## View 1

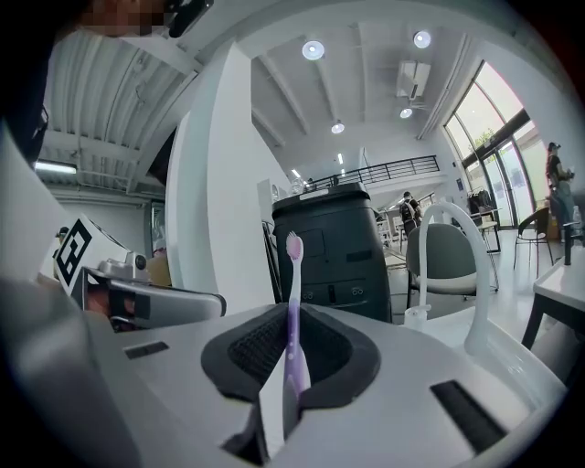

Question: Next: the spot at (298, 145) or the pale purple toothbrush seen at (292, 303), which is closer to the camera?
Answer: The pale purple toothbrush seen at (292, 303).

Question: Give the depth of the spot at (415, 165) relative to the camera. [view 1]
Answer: 4.41 m.

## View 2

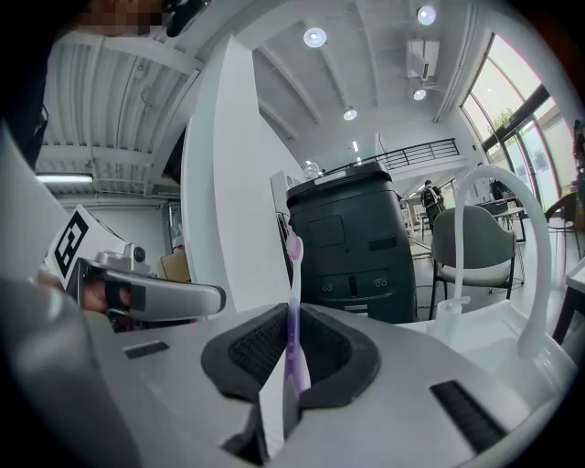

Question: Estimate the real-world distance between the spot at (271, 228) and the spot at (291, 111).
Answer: 6.46 m.

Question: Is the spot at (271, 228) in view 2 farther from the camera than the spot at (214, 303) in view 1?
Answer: Yes.

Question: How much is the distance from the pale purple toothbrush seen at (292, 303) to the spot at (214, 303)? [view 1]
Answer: 0.07 m.

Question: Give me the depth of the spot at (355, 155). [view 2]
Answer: 5.61 m.

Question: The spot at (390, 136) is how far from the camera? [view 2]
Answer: 4.35 m.

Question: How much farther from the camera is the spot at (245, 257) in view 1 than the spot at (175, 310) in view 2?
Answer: 0.34 m.

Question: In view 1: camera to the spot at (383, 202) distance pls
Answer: 5.73 m.

